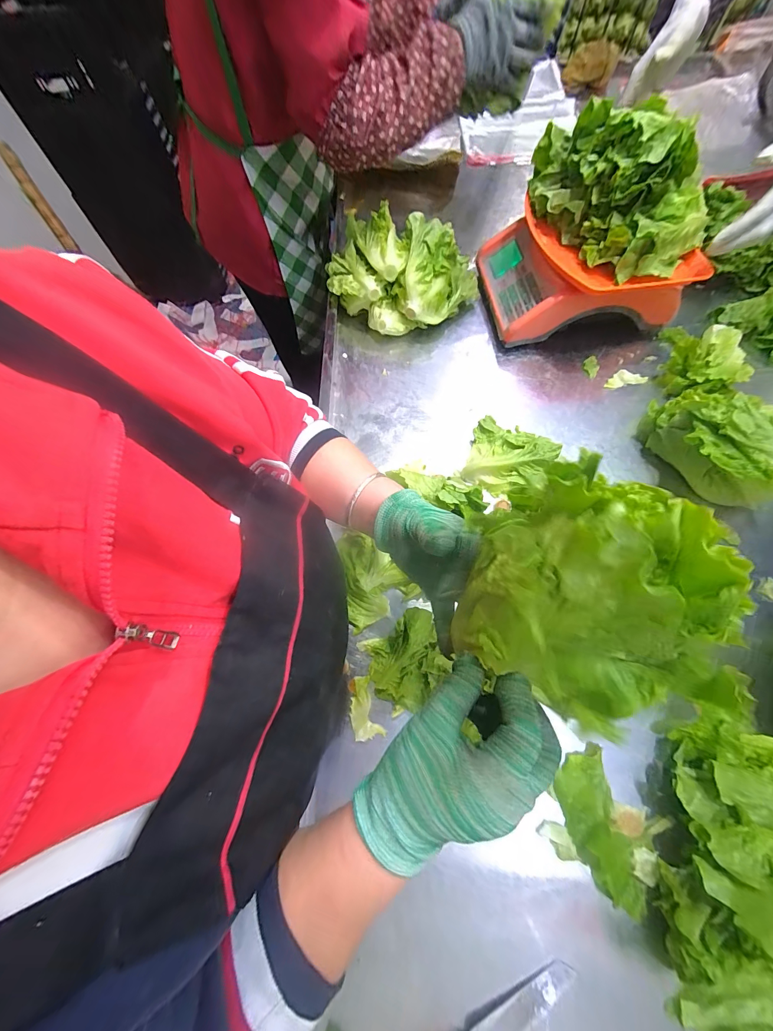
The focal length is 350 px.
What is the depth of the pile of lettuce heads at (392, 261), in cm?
63.5
